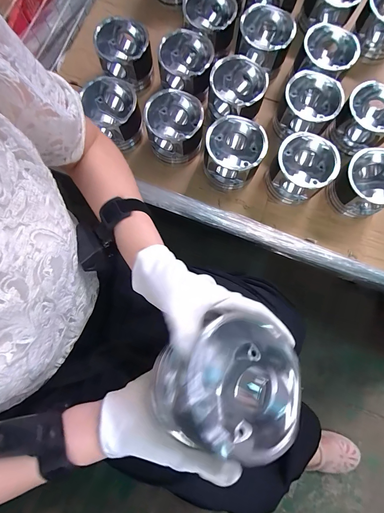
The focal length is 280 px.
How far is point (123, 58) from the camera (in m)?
0.556
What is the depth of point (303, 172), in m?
0.505
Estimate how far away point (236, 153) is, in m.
0.497
